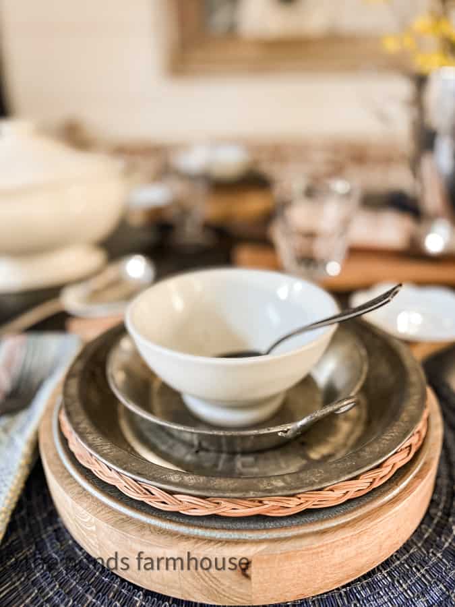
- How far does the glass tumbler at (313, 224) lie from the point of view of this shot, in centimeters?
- 85.1 cm from the camera.
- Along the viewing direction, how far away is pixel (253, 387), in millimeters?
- 513 mm or so.
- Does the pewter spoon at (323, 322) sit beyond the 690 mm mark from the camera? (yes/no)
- no
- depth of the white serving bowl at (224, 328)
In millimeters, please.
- The depth is 623 mm.
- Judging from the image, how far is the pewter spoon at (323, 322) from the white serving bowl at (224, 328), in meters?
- Best guess: 0.109 m.
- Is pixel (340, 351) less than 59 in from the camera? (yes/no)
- yes
